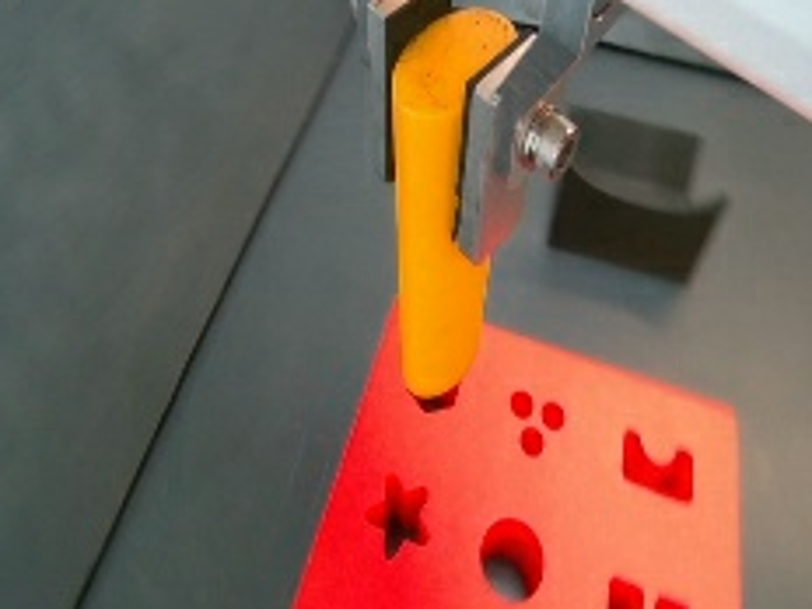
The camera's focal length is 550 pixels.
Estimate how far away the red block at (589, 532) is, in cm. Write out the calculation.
True size ≈ 23.6 cm
Edges: (320, 532), (736, 532)
Size in the image = 736 − 320 = 416 px
Distance from the camera = focal length × true size / size in the image = 550 × 23.6 / 416 = 31.2 cm
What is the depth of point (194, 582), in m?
0.346
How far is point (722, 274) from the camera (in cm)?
45.6
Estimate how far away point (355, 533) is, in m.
0.310
